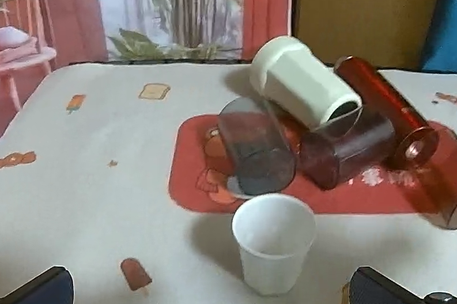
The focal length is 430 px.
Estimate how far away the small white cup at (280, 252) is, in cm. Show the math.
Physical size ~ 8.1 cm
Edge pixels: (266, 194), (289, 290)
Apparent size = sqrt((289 - 266)**2 + (290 - 194)**2) = 99 px
Depth = focal length * physical size / apparent size = 430 * 8.1 / 99 = 35.2 cm
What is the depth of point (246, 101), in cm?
45.8
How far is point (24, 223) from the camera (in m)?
0.407
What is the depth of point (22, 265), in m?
0.368
